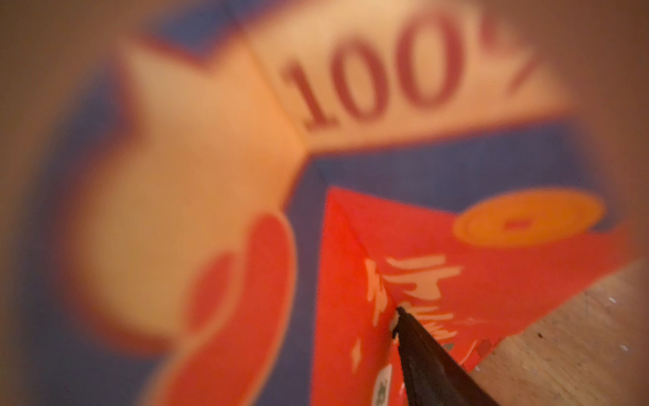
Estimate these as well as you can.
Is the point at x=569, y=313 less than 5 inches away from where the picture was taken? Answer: No
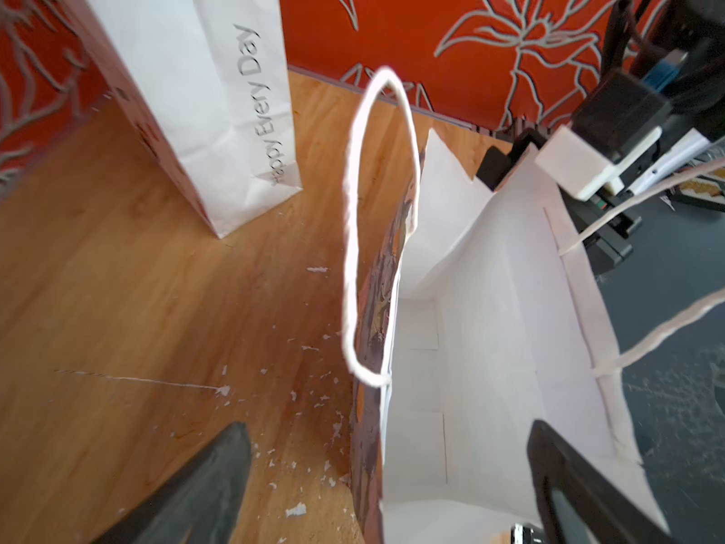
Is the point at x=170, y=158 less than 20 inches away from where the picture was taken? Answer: Yes
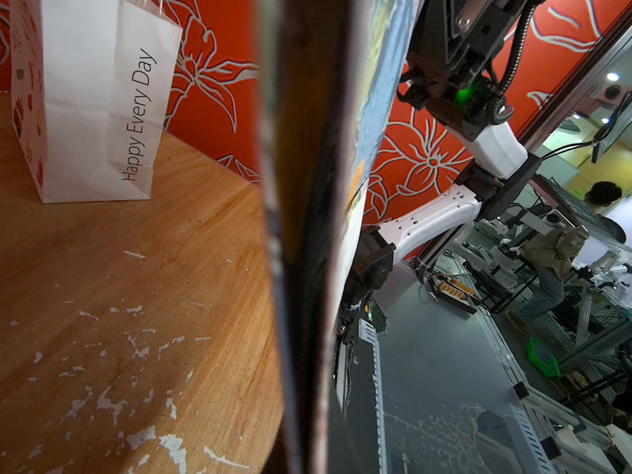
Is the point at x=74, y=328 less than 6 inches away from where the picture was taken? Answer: No
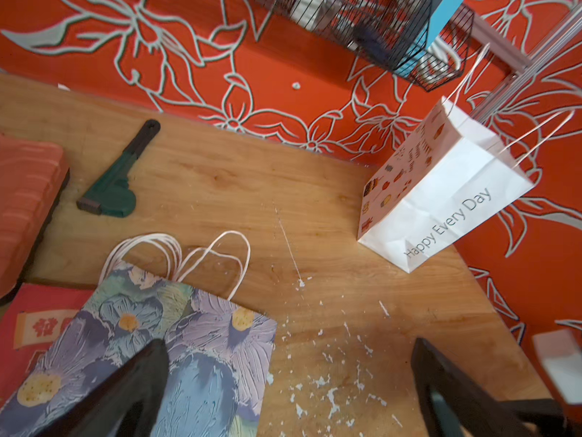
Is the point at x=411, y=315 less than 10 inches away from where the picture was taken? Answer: No
